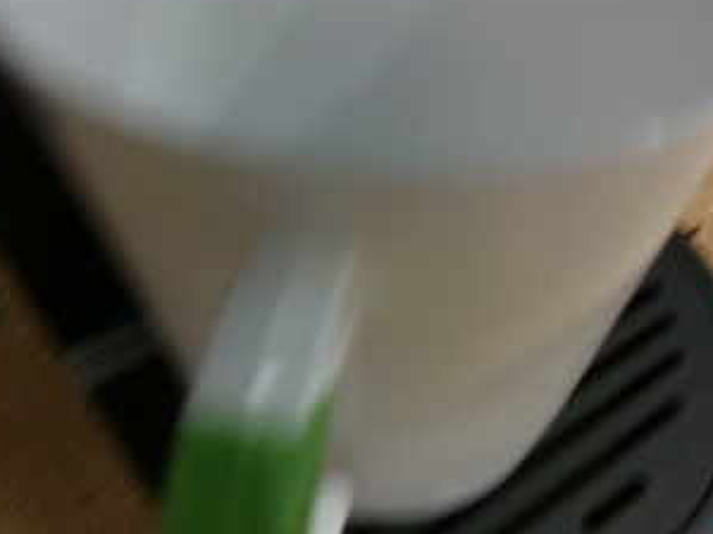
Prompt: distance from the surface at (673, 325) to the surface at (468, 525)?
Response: 2.2 inches.

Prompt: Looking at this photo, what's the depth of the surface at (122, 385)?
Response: 5.1 inches.

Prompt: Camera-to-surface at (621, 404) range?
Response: 5.0 inches.

